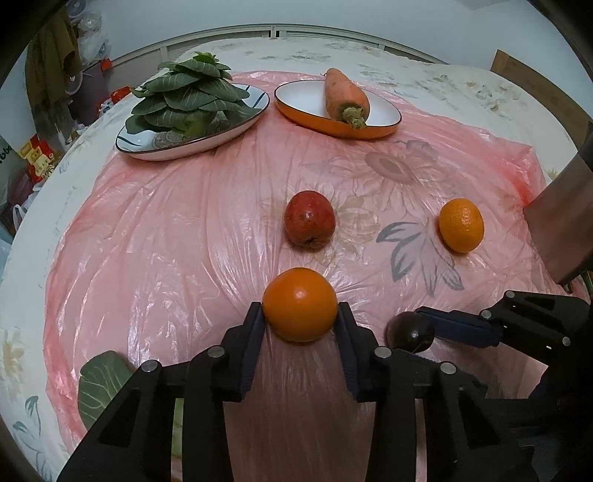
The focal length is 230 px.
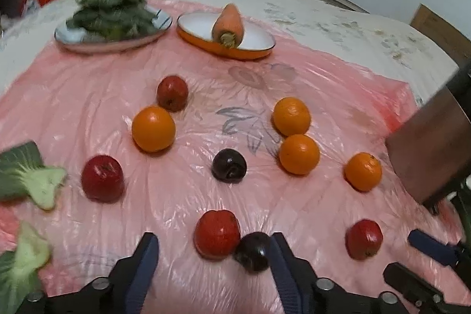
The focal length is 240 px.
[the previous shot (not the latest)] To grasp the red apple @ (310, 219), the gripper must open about 0.030 m.
